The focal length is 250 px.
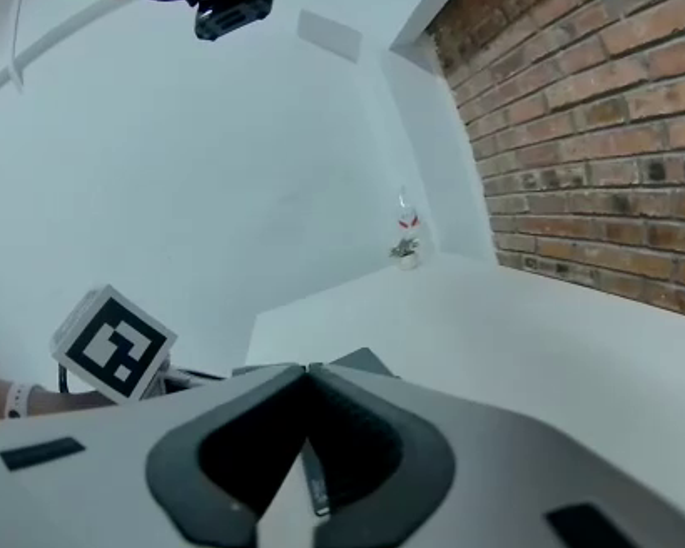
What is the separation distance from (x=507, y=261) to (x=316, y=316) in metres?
0.639

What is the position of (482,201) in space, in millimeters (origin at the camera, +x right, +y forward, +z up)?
(463, 772, 226)

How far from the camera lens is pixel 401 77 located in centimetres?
64.8

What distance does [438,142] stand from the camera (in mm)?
714

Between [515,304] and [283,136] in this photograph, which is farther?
[283,136]

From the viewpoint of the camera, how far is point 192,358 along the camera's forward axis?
811mm

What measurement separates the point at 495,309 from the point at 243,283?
700 mm

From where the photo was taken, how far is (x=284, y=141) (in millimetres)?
733

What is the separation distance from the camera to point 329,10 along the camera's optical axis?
55.3 centimetres

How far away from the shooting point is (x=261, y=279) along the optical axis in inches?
31.59

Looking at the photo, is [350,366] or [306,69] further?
[306,69]

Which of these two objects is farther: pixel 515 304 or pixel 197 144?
pixel 197 144

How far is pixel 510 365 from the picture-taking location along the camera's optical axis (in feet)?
0.972

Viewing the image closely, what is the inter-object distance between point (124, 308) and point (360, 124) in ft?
2.798

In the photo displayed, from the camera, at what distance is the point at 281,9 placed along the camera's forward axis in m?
0.621

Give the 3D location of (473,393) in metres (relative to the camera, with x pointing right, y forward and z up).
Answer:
(0.156, 0.280, -0.142)

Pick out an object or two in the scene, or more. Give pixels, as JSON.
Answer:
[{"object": "brick wall", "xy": [634, 71]}, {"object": "table", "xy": [567, 311]}]

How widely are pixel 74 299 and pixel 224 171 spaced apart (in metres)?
0.822
